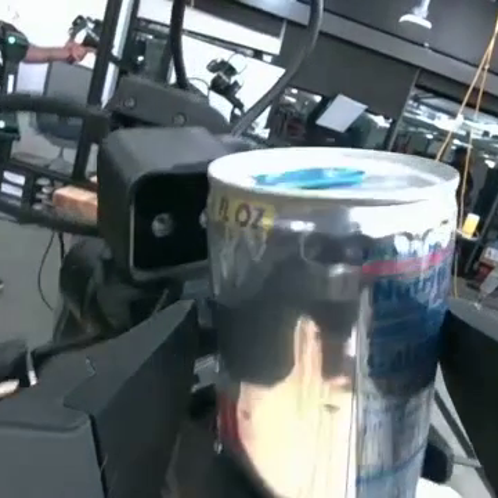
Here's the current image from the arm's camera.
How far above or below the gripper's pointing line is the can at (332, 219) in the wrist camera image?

Up: 3.4 cm

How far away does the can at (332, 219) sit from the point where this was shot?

Around 7.3 cm

